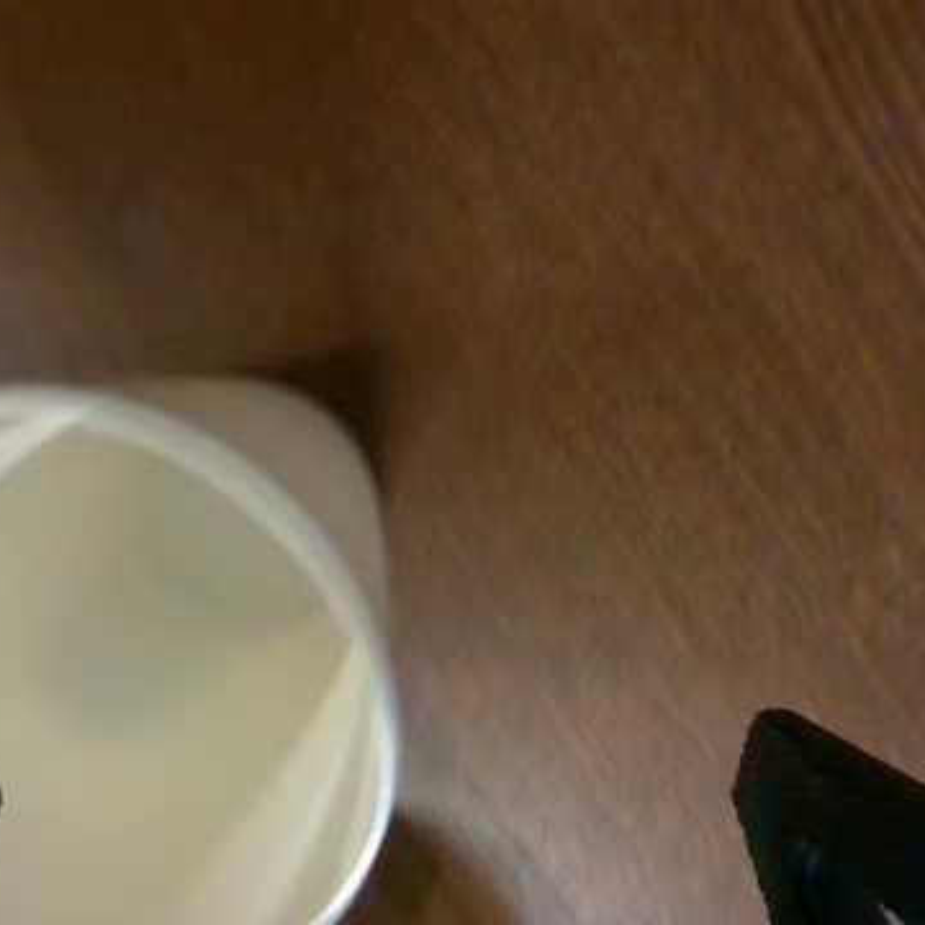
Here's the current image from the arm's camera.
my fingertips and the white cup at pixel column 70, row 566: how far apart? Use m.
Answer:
0.105 meters.
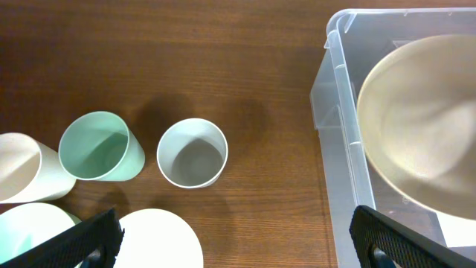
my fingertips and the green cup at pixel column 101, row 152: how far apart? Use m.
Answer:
0.297 meters.
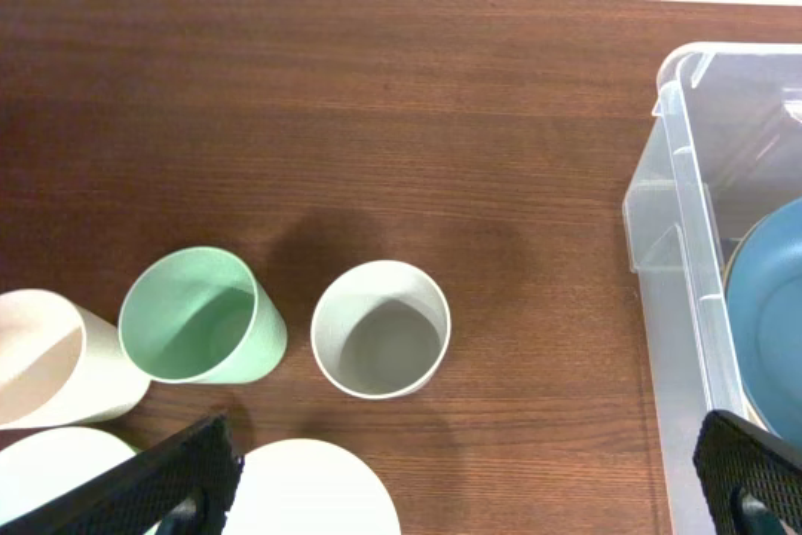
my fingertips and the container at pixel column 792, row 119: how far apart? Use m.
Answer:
0.321 meters.
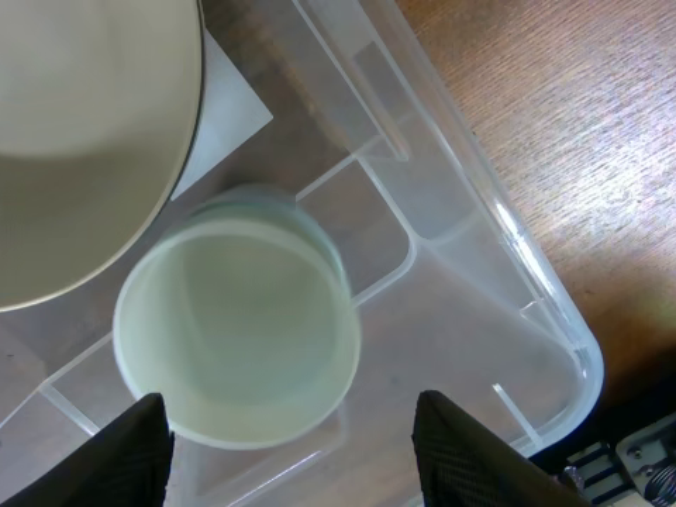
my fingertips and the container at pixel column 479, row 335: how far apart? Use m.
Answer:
0.230 meters.
